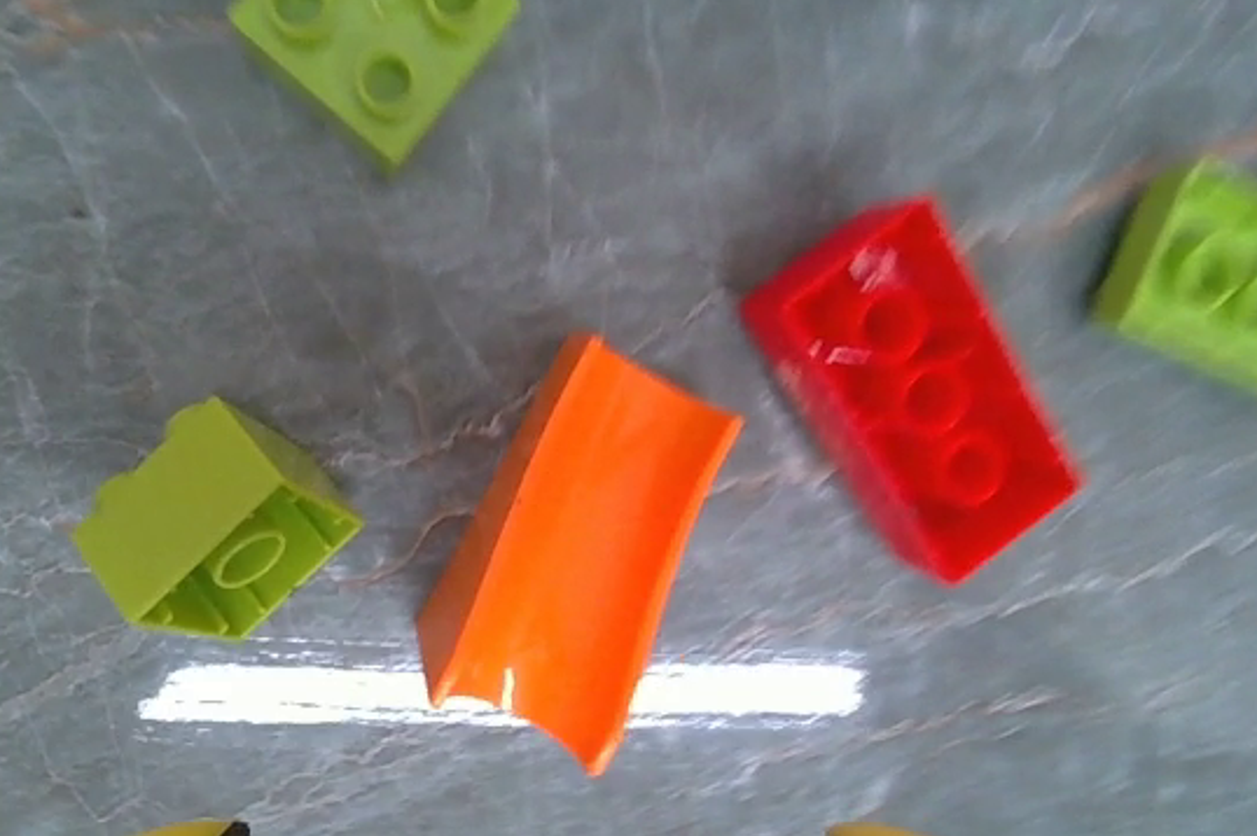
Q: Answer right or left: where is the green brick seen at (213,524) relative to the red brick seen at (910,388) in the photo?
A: left
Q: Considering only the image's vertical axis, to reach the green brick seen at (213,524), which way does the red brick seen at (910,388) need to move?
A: down
